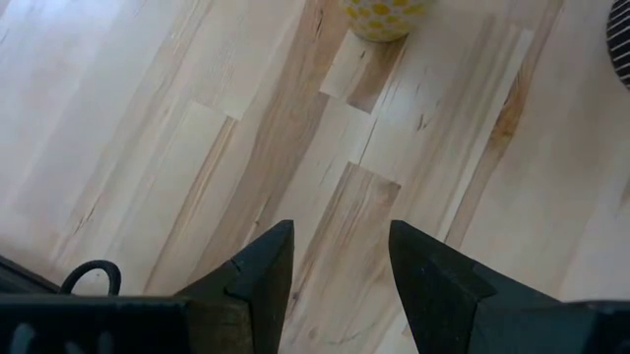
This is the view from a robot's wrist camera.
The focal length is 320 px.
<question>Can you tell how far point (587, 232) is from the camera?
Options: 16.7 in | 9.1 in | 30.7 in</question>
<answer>9.1 in</answer>
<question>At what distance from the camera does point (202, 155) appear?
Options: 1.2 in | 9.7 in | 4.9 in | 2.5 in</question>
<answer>9.7 in</answer>
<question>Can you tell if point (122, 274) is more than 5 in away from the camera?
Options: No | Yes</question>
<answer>Yes</answer>
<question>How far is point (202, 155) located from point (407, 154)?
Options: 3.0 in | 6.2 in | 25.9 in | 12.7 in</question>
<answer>6.2 in</answer>
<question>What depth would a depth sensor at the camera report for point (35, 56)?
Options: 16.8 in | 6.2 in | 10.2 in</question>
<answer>10.2 in</answer>
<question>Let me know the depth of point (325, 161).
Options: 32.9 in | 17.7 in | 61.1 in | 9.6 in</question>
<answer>9.6 in</answer>
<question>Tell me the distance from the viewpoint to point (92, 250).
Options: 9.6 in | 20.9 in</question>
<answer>9.6 in</answer>
